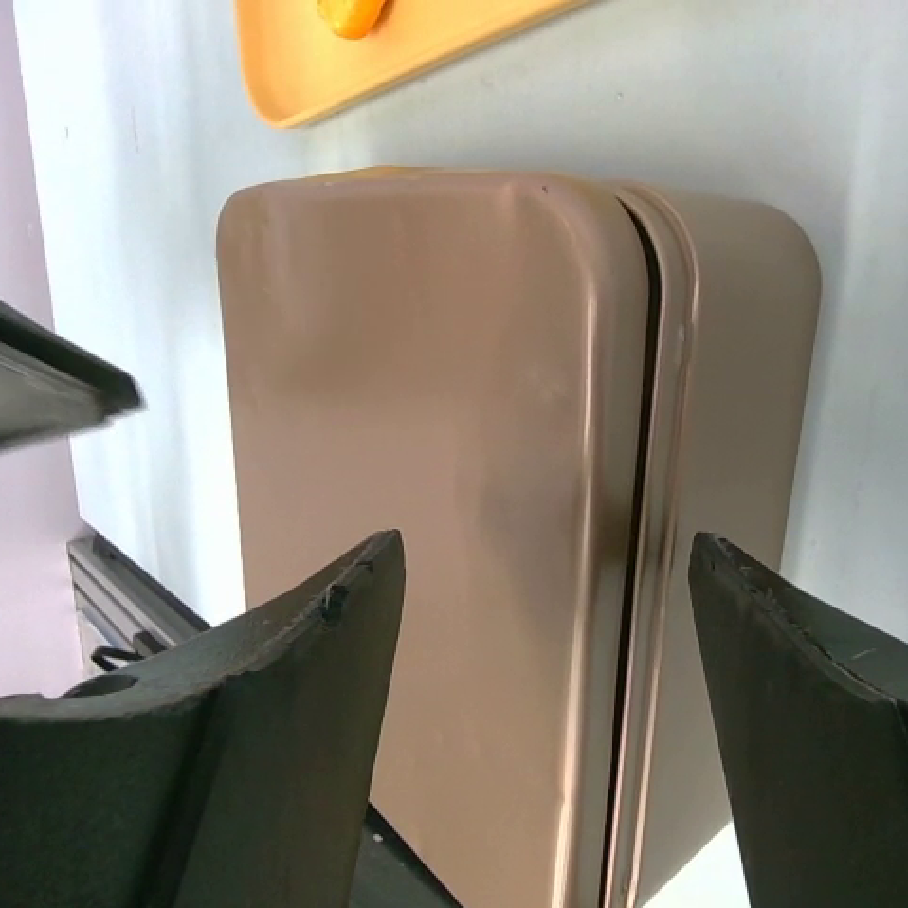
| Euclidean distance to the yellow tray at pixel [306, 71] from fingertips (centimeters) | 24.9 |
